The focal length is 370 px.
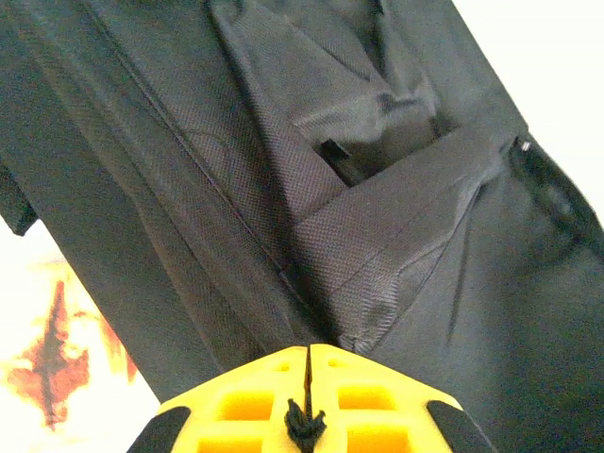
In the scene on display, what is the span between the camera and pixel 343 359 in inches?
3.22

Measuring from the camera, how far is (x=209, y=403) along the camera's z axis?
0.065m

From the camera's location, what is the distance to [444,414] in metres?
0.060

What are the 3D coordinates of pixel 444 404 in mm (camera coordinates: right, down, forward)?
(24, 31, 63)

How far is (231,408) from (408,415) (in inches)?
1.27

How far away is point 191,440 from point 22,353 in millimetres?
227

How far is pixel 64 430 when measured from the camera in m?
0.219

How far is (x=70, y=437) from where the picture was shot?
0.220 metres

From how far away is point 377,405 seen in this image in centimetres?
7.2

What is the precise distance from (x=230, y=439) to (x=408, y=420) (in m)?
0.029

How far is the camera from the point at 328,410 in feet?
0.204

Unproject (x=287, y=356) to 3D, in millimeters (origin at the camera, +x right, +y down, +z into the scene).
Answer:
(-3, 29, 84)

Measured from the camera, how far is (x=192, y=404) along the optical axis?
0.065 m

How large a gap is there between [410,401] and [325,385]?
0.051ft

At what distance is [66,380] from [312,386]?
0.721 ft

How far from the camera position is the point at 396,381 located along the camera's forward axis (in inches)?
2.80

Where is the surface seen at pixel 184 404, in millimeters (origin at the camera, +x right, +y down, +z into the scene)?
(-21, 31, 65)
